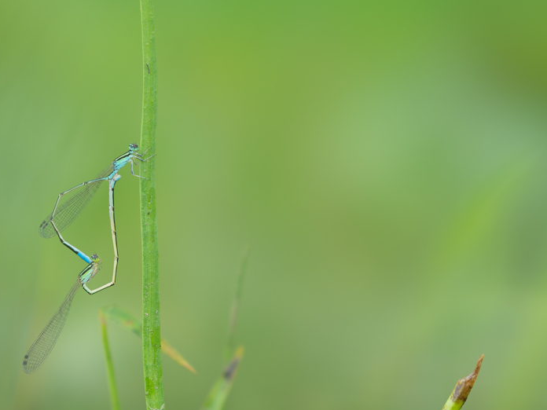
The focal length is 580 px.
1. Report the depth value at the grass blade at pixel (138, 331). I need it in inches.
3.7 inches
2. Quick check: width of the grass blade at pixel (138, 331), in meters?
0.002 meters
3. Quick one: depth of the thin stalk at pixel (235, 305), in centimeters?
10.5 centimeters
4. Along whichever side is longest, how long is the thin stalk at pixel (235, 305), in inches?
0.9 inches
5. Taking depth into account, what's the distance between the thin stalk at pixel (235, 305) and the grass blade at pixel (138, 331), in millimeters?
19 millimeters
